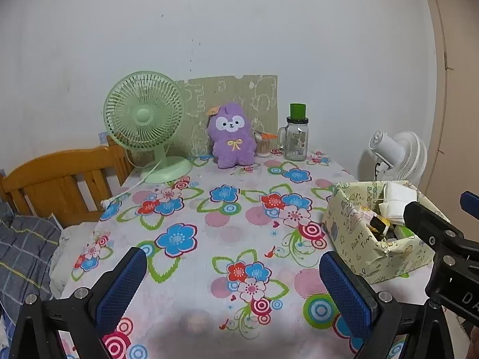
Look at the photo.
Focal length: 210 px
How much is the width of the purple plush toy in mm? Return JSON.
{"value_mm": 127}

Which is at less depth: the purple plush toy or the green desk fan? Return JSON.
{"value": "green desk fan"}

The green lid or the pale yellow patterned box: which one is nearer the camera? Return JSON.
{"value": "pale yellow patterned box"}

